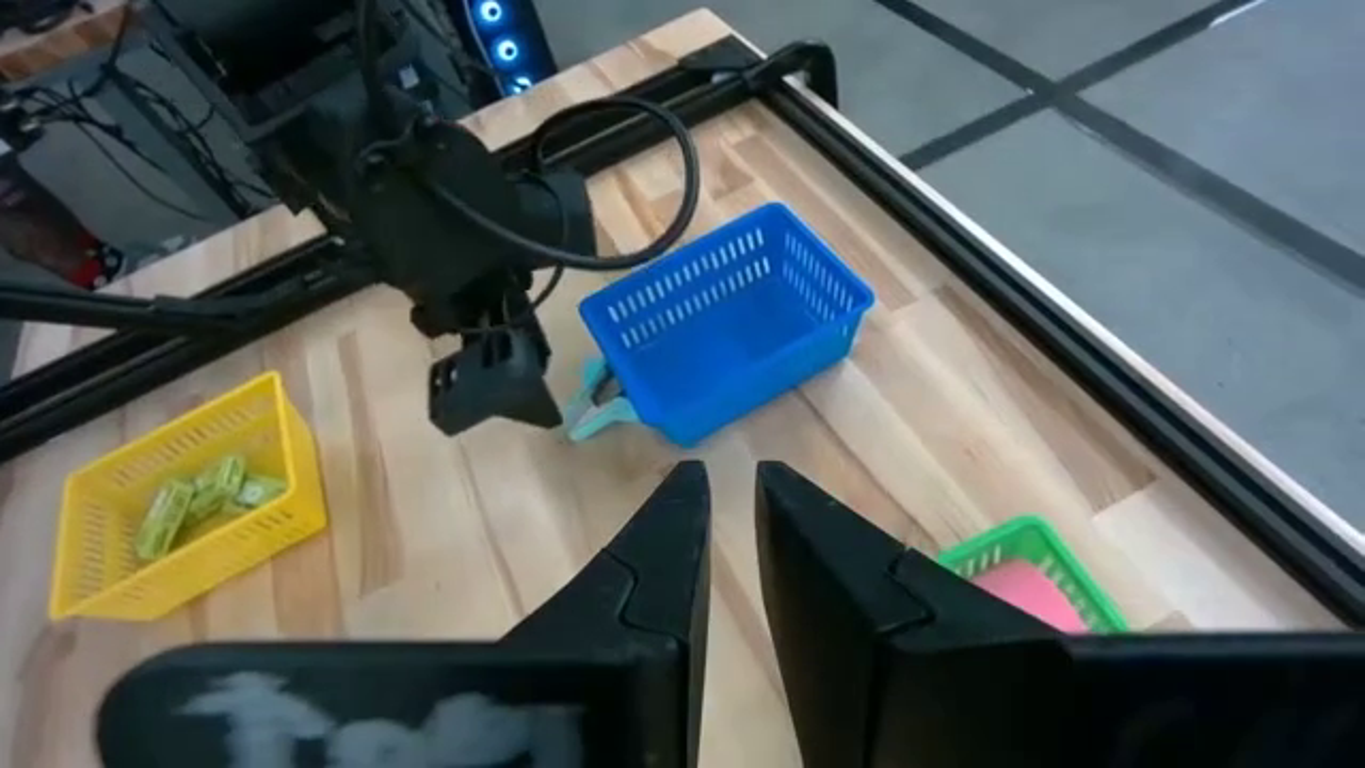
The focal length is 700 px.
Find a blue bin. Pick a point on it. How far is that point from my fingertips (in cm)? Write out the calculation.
Where the fingertips would meet: pixel (747, 500), depth ≈ 10.9 cm
Blue bin: pixel (728, 321), depth ≈ 49.0 cm
Ahead = object depth - fingertip depth = 49.0 - 10.9 = 38.1 cm
Right of the fingertips ≈ 2.4 cm
Down from the fingertips ≈ -6.1 cm
Straight-line distance = sqrt(ahead^2 + right^2 + down^2) = sqrt(38.1^2 + 2.4^2 + (-6.1)^2) = 38.7 cm
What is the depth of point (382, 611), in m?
0.417
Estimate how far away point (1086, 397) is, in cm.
40.3
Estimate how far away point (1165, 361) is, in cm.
139.0
